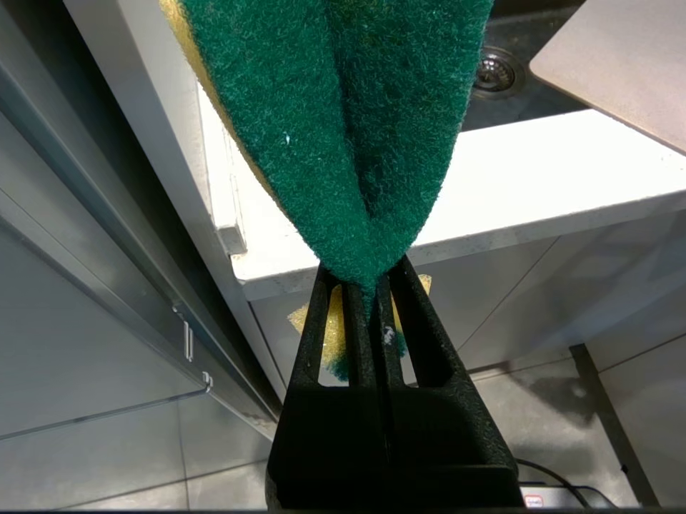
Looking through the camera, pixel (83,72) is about 20 centimeters away.
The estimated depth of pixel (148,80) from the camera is 20 centimeters.
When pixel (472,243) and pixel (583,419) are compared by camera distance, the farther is pixel (583,419).
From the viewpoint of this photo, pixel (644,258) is 60 centimeters away.
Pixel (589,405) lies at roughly 115 centimeters from the camera.
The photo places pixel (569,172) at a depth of 40 centimeters.
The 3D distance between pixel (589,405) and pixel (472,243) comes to 98 centimeters.
